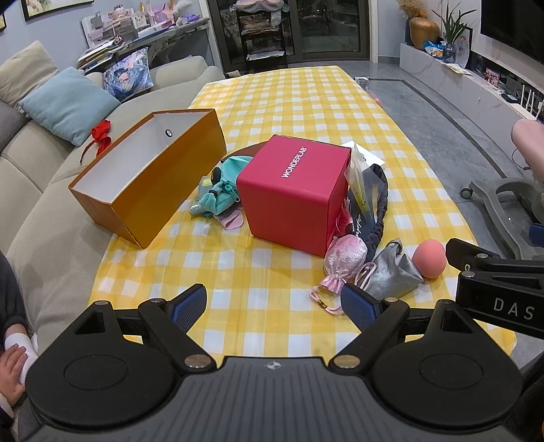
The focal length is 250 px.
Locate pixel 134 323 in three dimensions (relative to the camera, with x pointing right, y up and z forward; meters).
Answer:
(-0.055, -0.038, 0.086)

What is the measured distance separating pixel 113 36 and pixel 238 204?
1960mm

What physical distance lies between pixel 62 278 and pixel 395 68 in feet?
9.93

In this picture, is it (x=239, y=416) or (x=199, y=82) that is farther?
(x=199, y=82)

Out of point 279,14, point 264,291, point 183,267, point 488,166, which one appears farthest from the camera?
point 279,14

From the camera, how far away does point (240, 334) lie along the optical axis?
0.30 metres

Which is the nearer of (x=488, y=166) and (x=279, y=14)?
(x=488, y=166)

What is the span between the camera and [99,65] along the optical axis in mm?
1120

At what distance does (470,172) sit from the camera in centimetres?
99.1

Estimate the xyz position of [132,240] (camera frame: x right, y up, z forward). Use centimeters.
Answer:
(-25.0, -2.4, 40.4)

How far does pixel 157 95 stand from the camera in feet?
3.40

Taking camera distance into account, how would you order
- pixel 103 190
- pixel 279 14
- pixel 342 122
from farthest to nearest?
pixel 279 14 → pixel 342 122 → pixel 103 190

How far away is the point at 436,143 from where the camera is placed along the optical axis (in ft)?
3.82

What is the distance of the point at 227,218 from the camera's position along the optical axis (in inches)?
16.58

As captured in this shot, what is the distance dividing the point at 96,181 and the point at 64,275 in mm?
223

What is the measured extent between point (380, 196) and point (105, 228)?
0.55m

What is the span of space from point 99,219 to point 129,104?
36.20 inches

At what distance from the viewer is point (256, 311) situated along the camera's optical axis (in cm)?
31.7

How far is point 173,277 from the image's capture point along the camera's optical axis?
36.6cm

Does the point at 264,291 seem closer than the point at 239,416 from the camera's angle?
No

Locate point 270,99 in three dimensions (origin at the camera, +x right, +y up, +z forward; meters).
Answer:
(-0.010, 0.408, 0.742)

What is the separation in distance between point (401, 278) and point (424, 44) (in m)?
2.53

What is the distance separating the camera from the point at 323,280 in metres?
0.32
